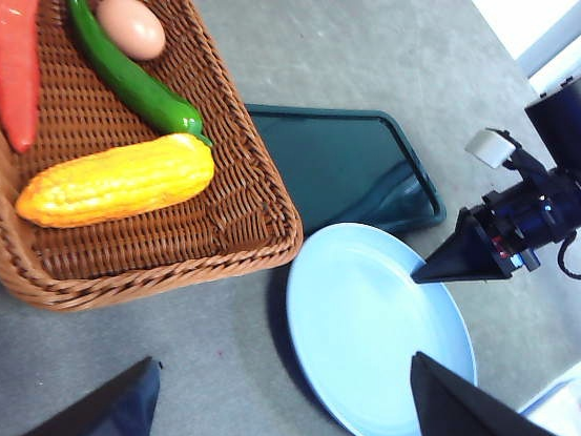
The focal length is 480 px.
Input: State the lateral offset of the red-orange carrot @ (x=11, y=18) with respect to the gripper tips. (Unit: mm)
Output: Left 185 mm.
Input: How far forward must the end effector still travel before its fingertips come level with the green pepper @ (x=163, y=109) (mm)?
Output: 276 mm.
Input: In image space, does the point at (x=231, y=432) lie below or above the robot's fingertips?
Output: Below.
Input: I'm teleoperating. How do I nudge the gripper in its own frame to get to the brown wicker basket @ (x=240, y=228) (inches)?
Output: Left 1.4 in, down 1.6 in, forward 9.6 in.
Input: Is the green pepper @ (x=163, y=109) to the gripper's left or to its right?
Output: Left.
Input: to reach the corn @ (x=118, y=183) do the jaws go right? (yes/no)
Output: No.
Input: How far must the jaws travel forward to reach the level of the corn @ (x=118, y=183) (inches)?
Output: 7.3 in.
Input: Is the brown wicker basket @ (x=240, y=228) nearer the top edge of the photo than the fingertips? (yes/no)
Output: Yes.
